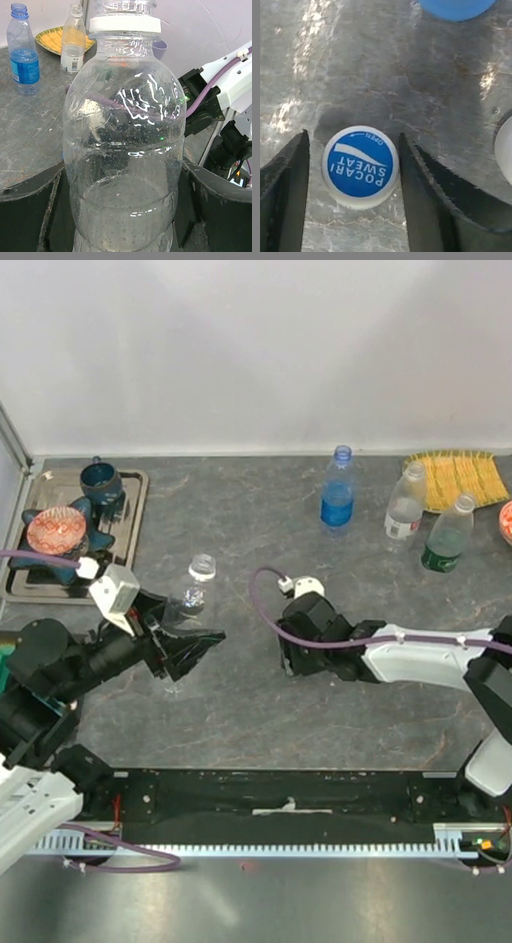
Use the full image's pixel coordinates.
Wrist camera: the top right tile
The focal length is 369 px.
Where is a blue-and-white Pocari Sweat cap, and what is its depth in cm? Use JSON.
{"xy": [361, 166], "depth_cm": 13.6}
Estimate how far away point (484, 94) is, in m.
0.142
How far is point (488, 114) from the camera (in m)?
0.143
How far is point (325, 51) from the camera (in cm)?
15.0
